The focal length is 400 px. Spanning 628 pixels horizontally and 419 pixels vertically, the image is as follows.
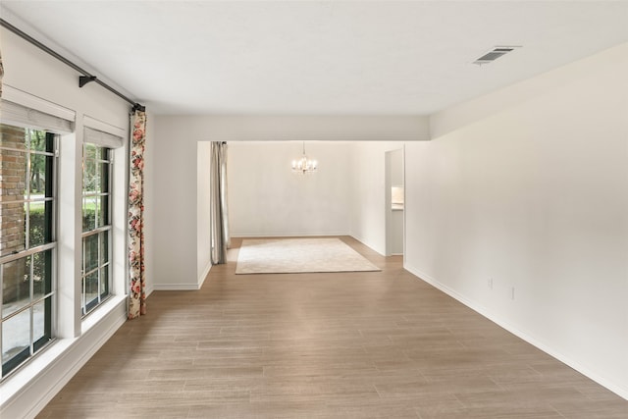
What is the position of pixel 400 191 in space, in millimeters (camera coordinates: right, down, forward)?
(1969, -400, 9172)

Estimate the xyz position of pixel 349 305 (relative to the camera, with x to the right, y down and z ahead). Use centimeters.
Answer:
(44, 117, 494)

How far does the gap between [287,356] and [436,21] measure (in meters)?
2.79

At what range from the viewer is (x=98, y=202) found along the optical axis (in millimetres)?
4113

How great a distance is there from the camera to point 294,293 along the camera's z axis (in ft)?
18.0

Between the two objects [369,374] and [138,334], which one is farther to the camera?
[138,334]

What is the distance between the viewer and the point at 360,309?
4781 millimetres

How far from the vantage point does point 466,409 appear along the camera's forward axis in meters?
2.63

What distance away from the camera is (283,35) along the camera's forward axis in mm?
2658

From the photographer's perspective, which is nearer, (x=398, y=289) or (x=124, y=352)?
(x=124, y=352)

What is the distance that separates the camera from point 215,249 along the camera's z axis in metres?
7.58

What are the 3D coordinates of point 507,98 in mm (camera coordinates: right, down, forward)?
(1961, -1122, 4094)

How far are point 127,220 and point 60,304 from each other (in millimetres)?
1453

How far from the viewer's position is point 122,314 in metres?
4.29

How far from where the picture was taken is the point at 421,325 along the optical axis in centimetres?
425

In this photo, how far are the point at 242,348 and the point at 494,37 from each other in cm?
317

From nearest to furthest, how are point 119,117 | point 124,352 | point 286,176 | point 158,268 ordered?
point 124,352 < point 119,117 < point 158,268 < point 286,176

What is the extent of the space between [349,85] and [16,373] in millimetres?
3505

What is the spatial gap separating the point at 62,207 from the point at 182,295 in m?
2.50

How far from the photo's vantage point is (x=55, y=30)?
2.57 metres

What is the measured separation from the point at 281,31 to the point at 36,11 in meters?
1.39

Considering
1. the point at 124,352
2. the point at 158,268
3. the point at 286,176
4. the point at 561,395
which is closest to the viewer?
the point at 561,395

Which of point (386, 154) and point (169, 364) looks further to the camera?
point (386, 154)
